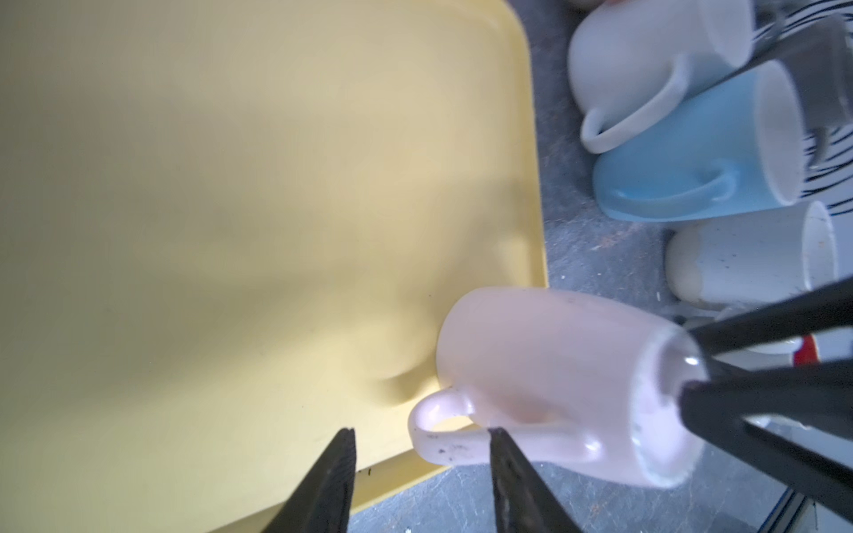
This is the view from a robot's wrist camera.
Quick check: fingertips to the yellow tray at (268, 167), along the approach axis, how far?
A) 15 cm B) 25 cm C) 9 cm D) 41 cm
C) 9 cm

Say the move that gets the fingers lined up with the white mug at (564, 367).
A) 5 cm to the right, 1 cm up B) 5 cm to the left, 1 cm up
A) 5 cm to the right, 1 cm up

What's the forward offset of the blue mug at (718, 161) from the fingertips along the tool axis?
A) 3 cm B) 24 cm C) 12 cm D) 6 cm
C) 12 cm

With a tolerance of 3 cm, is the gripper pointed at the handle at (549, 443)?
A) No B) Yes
A) No

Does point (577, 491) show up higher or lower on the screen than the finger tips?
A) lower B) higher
A) lower

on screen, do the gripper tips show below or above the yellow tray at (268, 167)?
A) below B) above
A) below

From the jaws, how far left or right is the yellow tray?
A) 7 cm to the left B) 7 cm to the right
A) 7 cm to the left

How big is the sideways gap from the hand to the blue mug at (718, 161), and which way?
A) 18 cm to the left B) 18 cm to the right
B) 18 cm to the right

